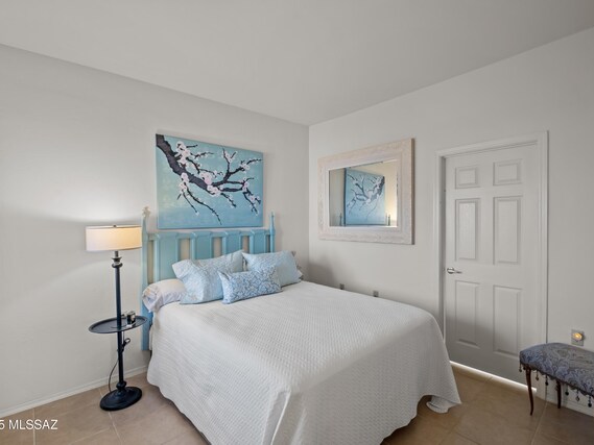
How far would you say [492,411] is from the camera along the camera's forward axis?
2.08m

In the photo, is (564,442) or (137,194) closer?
(564,442)

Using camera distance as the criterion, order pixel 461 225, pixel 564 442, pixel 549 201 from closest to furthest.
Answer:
pixel 564 442
pixel 549 201
pixel 461 225

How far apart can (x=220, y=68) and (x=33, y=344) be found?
8.65 feet

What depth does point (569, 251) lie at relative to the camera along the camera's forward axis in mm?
2086

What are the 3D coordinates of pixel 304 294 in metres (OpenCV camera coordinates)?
(0.07, 0.68, 2.75)

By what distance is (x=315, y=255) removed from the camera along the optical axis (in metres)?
4.03

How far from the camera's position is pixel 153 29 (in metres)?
1.99

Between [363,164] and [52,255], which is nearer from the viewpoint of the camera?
[52,255]

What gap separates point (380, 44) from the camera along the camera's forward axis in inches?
84.6

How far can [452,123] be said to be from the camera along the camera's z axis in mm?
2684

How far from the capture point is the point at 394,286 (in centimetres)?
314

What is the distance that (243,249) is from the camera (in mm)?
3427

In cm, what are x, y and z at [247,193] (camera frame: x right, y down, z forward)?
(-57, -34, 343)

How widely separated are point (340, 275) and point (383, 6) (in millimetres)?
2783

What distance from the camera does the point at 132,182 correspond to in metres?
2.68

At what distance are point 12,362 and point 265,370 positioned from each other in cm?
209

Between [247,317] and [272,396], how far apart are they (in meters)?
0.86

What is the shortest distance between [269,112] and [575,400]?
3.79 m

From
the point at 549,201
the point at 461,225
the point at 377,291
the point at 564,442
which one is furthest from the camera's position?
the point at 377,291

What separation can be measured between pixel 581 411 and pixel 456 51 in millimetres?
2792

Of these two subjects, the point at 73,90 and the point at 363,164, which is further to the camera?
the point at 363,164

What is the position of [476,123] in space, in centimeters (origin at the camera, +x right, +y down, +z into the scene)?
(158, -87, 253)
